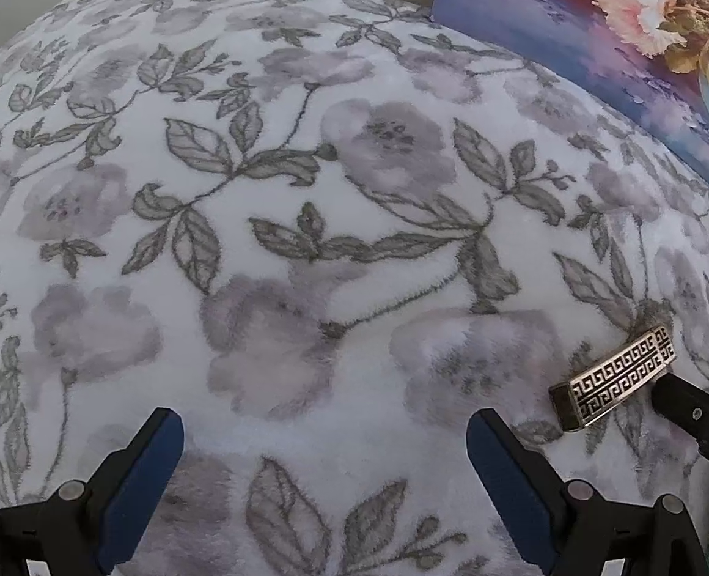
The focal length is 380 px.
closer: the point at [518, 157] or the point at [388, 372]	The point at [388, 372].
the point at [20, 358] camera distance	12 centimeters.
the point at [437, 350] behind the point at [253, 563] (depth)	4 centimeters.
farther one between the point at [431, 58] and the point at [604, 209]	The point at [431, 58].
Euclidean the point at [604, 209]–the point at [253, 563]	25 centimeters.
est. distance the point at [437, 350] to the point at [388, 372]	2 centimeters.
